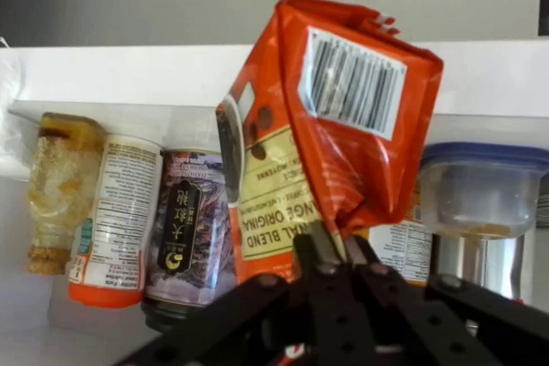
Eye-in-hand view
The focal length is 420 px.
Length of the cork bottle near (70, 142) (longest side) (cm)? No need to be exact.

12cm, roughly.

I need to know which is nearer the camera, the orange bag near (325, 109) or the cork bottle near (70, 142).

The orange bag is in front.

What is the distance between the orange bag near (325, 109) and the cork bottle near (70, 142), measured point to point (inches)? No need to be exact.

Best guess: 9in.

